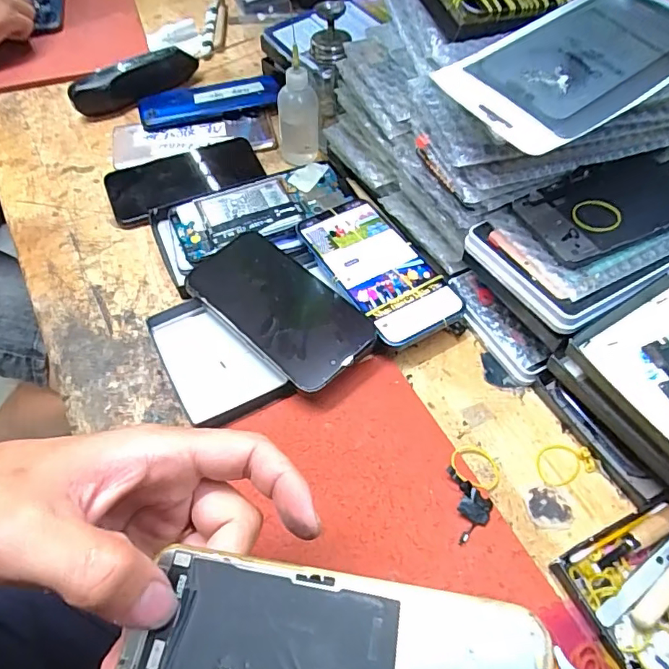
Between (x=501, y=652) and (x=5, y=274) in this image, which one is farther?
(x=5, y=274)

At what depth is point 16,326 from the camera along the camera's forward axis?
0.644 meters

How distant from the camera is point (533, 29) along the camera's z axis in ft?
1.061

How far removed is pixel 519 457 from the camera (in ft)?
1.074

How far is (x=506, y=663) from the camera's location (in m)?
0.144

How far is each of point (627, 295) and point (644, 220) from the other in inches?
2.14

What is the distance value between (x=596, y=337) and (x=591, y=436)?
0.236ft

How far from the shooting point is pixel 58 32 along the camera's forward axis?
2.032 ft

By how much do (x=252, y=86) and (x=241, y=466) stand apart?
0.466 meters

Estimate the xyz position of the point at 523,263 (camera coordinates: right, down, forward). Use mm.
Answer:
(123, -46, 329)

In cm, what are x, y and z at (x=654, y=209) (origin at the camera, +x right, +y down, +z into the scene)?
(20.6, -8.0, 32.6)

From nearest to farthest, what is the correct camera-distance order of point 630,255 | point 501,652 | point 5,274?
point 501,652 → point 630,255 → point 5,274

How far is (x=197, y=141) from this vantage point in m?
0.508

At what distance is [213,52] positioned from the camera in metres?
0.601

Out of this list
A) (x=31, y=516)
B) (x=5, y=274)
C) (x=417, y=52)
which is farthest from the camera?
(x=5, y=274)

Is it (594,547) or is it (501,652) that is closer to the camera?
(501,652)

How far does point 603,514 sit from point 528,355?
0.359ft

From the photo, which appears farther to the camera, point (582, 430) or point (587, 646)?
point (582, 430)

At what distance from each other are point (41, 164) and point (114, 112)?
0.094 m

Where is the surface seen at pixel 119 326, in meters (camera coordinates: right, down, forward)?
(-0.165, -0.006, 0.390)

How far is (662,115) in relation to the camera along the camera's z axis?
329 mm

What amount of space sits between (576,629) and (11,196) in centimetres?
55.4

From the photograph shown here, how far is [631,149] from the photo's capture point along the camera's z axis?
0.346m
